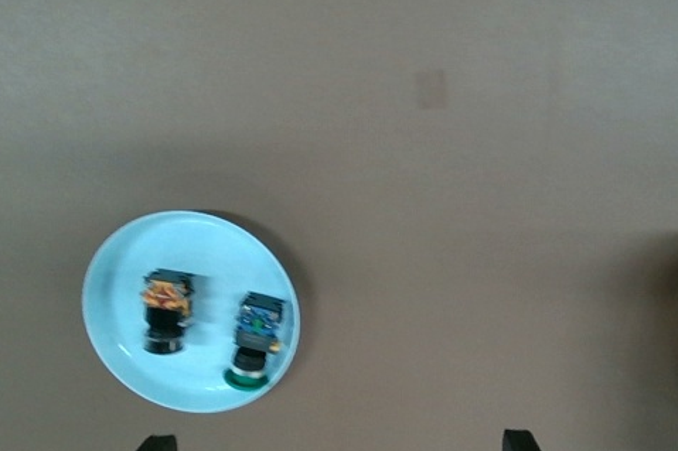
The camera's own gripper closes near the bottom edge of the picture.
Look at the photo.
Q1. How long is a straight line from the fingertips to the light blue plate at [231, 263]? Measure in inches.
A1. 13.0 in

